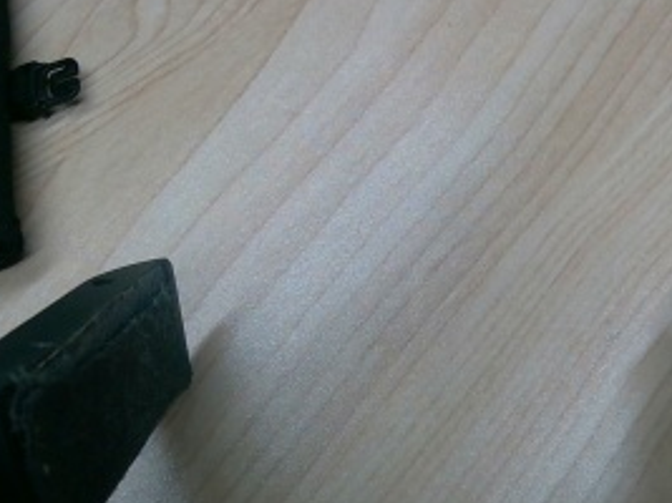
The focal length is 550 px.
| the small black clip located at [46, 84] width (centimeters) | 1.4 |
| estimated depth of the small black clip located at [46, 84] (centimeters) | 11.5 |
